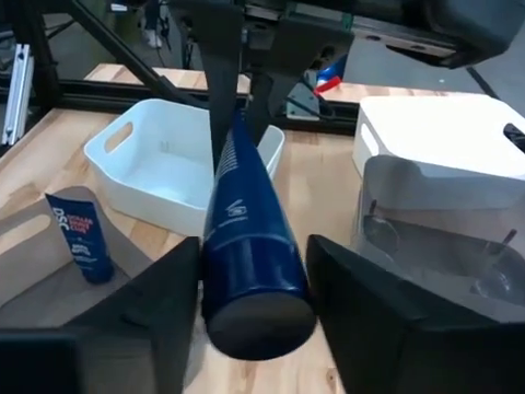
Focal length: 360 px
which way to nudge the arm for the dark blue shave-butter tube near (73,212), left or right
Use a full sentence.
In this image, the dark blue shave-butter tube near (73,212) sits on the gripper's left.
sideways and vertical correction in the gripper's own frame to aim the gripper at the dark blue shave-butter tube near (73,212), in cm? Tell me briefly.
Shift 13.7 centimetres to the left and 6.2 centimetres down.
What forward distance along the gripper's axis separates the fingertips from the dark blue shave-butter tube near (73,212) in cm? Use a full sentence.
The approach depth from the fingertips to the dark blue shave-butter tube near (73,212) is about 17.2 centimetres.
